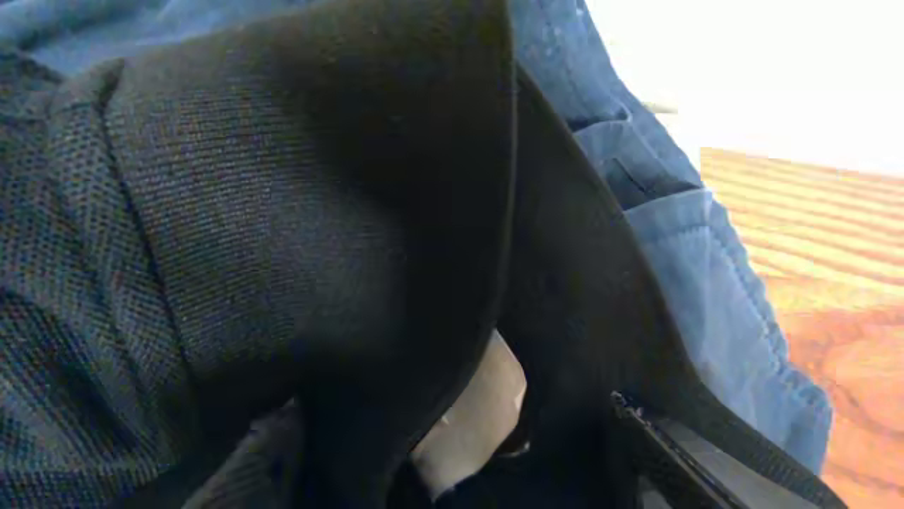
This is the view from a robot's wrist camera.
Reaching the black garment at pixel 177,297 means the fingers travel 4.2 cm left, 3.5 cm up and 1.0 cm back.
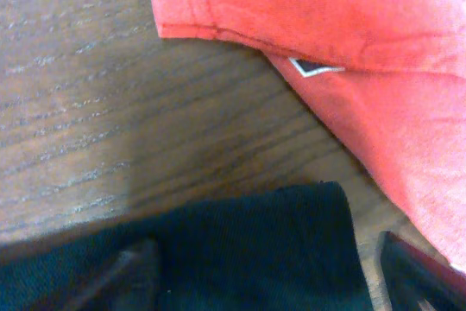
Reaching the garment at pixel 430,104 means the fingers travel 6.1 cm right, 4.5 cm up and 2.9 cm forward.
